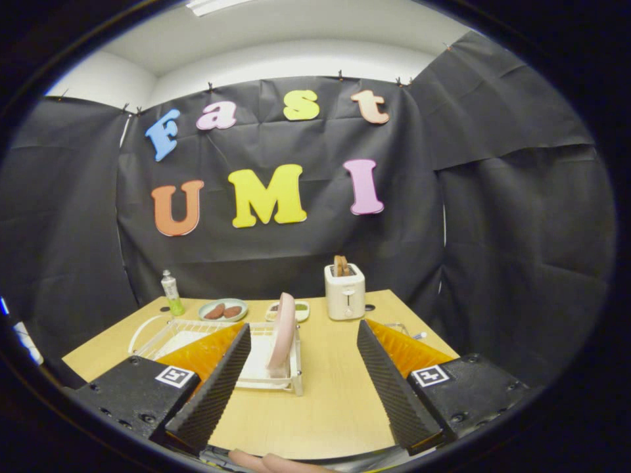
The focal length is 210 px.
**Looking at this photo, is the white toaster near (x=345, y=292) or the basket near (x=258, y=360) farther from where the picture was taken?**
white toaster

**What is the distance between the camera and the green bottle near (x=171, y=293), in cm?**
67.0

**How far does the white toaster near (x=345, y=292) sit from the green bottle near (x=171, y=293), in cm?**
66.8

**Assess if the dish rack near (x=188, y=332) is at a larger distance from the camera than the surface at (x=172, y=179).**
nope

